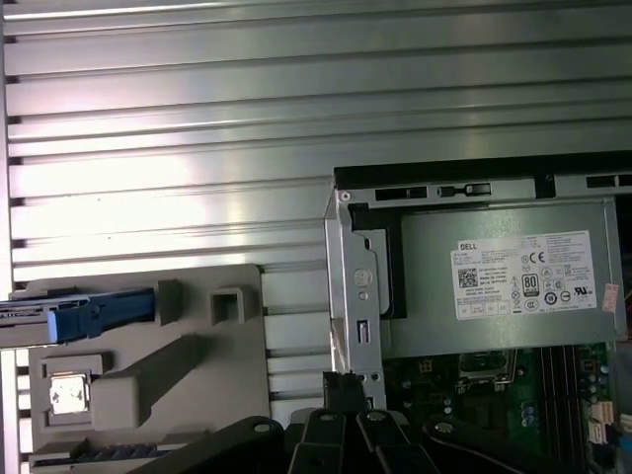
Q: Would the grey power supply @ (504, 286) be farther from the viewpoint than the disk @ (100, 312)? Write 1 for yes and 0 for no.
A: 0
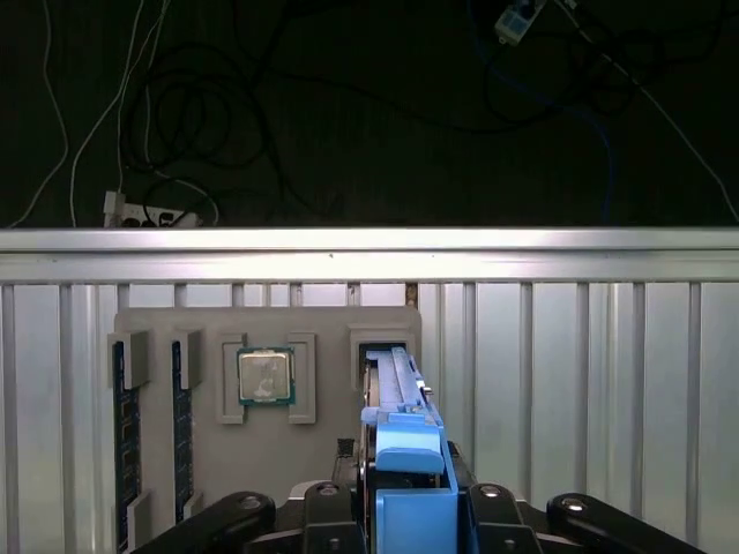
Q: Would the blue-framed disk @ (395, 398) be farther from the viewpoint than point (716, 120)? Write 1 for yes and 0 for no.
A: 0
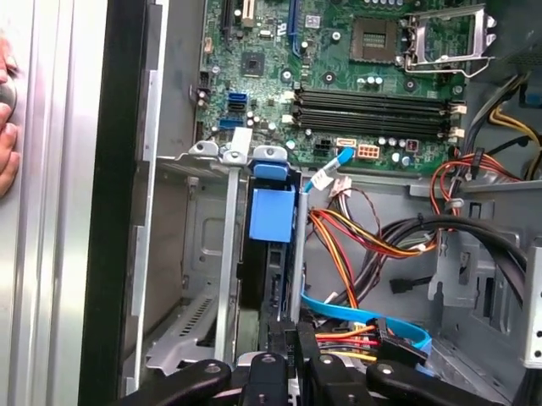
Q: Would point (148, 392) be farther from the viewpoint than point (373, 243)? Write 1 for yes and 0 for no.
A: 0
